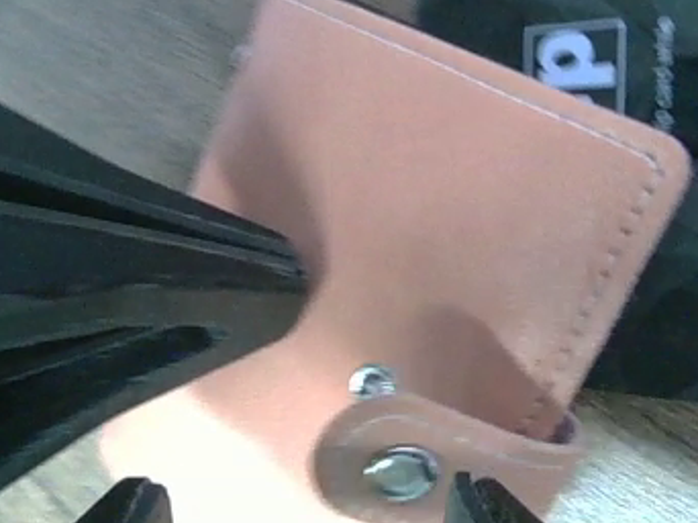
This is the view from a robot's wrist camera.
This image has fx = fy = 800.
depth check: pixel 292,505 beyond pixel 505,350? (yes/no) -> yes
Checking: how far is pixel 292,505 from pixel 554,344? I need it in inches. -> Between pixel 292,505 and pixel 554,344, the distance is 2.2 inches.
How far from the camera would you say pixel 121,376 is? I need it in inches. -> Measured from the camera, pixel 121,376 is 4.8 inches away.
At what distance from the camera does pixel 278,150 appear? I need it in inches. -> Looking through the camera, pixel 278,150 is about 5.3 inches away.
